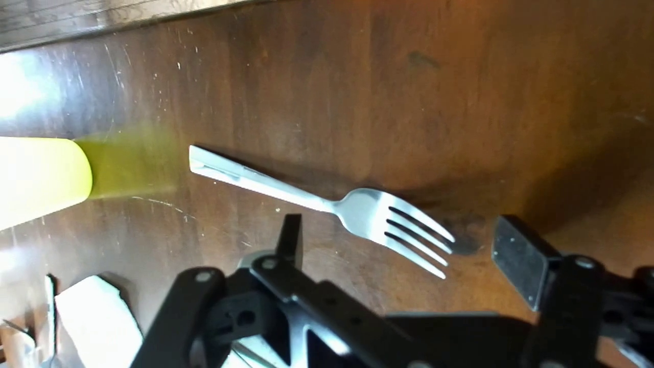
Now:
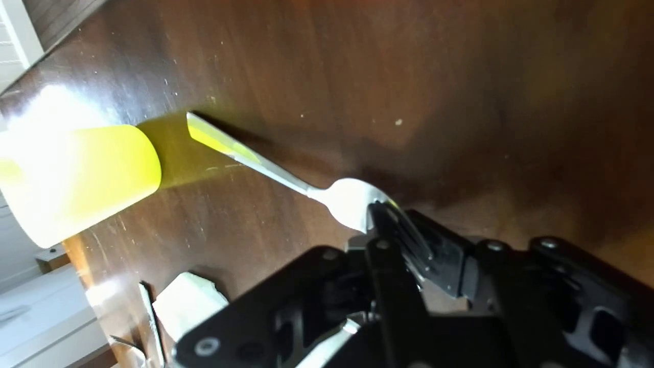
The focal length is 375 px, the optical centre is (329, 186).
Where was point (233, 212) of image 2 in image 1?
[148, 236]
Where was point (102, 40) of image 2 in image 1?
[61, 63]
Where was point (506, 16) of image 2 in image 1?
[349, 167]
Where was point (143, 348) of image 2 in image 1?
[34, 336]
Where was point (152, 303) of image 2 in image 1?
[55, 296]
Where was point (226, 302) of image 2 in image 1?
[126, 309]
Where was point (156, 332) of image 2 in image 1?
[52, 323]
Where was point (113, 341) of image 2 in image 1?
[2, 324]
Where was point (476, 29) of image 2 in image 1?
[332, 167]
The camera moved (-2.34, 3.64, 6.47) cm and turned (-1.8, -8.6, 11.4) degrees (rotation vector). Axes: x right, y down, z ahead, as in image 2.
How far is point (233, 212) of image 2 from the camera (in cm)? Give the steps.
Match in image 1: (148, 236)
Lens distortion: small
Without the rotation = (148, 236) rotated by (1.8, 8.6, -11.4) degrees = (225, 249)
Shift in y = 249 - 212 = 37 px
Pixels from centre = 249 - 186 = 63 px
Depth = (focal length * move down - pixels from centre * move ahead) / shift = (375 * 3.64 - 63 * 6.47) / 37 = (1365 - 407.61) / 37 = 957.39 / 37 = 25.9 cm
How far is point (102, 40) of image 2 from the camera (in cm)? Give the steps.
Match in image 1: (61, 63)
Lens distortion: small
Without the rotation = (61, 63) rotated by (1.8, 8.6, -11.4) degrees = (119, 108)
Shift in y = 108 - 40 = 68 px
Pixels from centre = 108 - 186 = -78 px
Depth = (focal length * move down - pixels from centre * move ahead) / shift = (375 * 3.64 - (-78) * 6.47) / 68 = (1365 - (-504.66)) / 68 = 1869.66 / 68 = 27.5 cm
